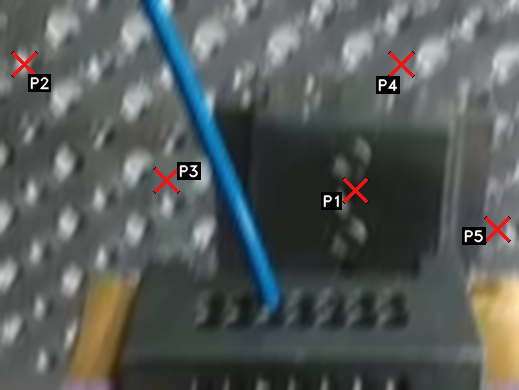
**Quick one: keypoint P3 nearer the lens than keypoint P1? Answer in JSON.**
{"answer": false}

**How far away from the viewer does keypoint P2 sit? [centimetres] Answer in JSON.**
{"answer_cm": 27.7}

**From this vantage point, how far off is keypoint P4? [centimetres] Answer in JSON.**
{"answer_cm": 26.5}

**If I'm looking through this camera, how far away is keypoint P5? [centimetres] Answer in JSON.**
{"answer_cm": 28.4}

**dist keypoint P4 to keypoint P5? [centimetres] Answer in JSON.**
{"answer_cm": 5.8}

